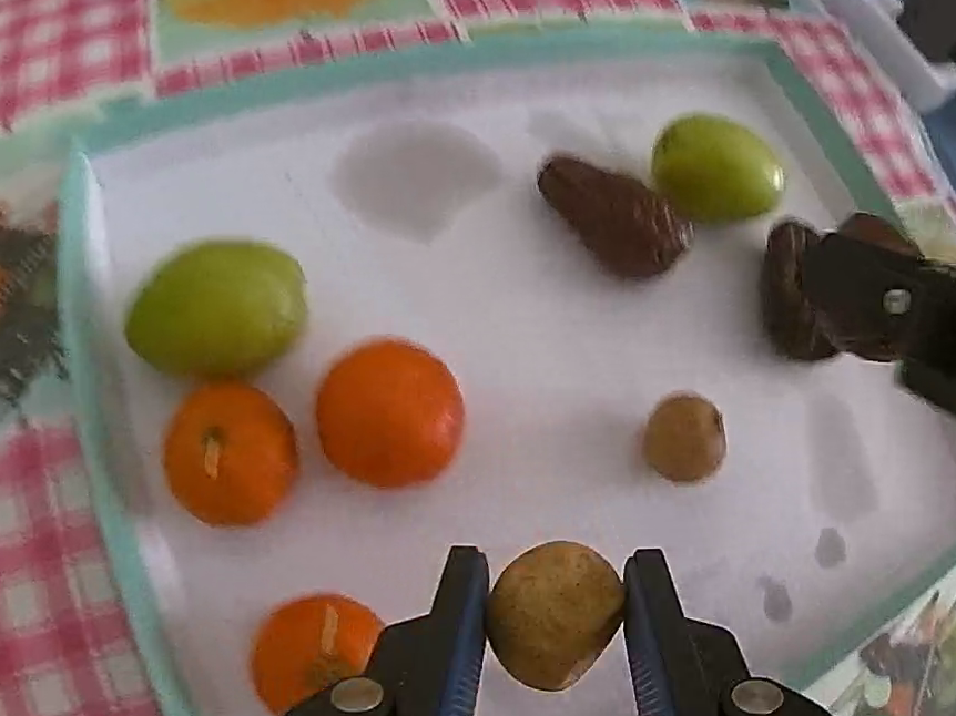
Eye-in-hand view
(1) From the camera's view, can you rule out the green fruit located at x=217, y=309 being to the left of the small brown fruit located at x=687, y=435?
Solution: No
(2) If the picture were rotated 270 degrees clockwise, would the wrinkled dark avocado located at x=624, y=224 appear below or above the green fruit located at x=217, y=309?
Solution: Above
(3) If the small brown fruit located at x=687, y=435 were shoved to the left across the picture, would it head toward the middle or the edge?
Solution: The middle
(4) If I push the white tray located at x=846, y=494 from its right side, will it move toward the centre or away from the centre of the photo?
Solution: Toward the centre
